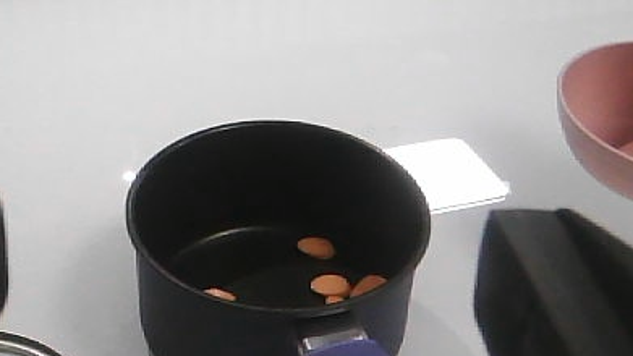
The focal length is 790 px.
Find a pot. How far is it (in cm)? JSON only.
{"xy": [222, 206], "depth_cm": 53.0}
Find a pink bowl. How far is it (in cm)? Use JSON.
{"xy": [622, 94], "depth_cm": 53.6}
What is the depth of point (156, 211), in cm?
48.2
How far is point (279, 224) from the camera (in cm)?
53.9
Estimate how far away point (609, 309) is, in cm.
8.7
